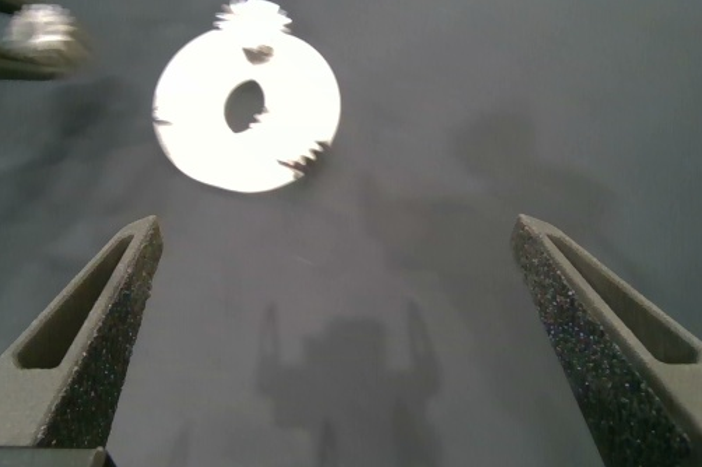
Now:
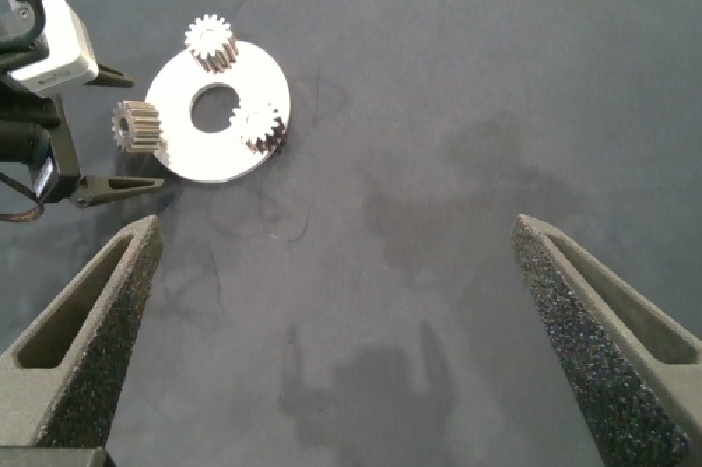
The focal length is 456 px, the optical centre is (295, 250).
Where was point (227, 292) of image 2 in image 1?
[240, 311]
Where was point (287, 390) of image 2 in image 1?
[290, 427]
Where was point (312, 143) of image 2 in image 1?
[358, 162]
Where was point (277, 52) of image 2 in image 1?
[332, 50]
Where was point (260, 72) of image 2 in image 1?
[313, 71]
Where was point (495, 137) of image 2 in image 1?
[560, 191]
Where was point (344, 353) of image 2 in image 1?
[357, 398]
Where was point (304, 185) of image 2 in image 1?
[341, 207]
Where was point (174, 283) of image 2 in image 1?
[184, 290]
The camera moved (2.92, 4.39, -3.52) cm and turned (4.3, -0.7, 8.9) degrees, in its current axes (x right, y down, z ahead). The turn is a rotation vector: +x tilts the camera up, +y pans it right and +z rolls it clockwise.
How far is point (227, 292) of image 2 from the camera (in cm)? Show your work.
Same point in image 1: (240, 311)
Lens distortion: small
Corrected for the turn = (240, 311) rotated by (-4.3, 0.7, -8.9) degrees = (258, 354)
Shift in y = 354 − 292 = 62 px
Pixels from centre = 354 − 250 = 104 px
Depth = (focal length × move down − pixels from centre × move ahead) ÷ shift = (456 × 4.39 − 104 × (-3.52)) ÷ 62 = (2001.84 − (-366.08)) ÷ 62 = 2367.92 ÷ 62 = 38.2 cm
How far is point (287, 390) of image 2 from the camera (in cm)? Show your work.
Same point in image 1: (290, 427)
Lens distortion: small
Corrected for the turn = (290, 427) rotated by (-4.3, 0.7, -8.9) degrees = (327, 466)
Shift in y = 466 − 390 = 76 px
Pixels from centre = 466 − 250 = 216 px
Depth = (focal length × move down − pixels from centre × move ahead) ÷ shift = (456 × 4.39 − 216 × (-3.52)) ÷ 76 = (2001.84 − (-760.32)) ÷ 76 = 2762.16 ÷ 76 = 36.3 cm
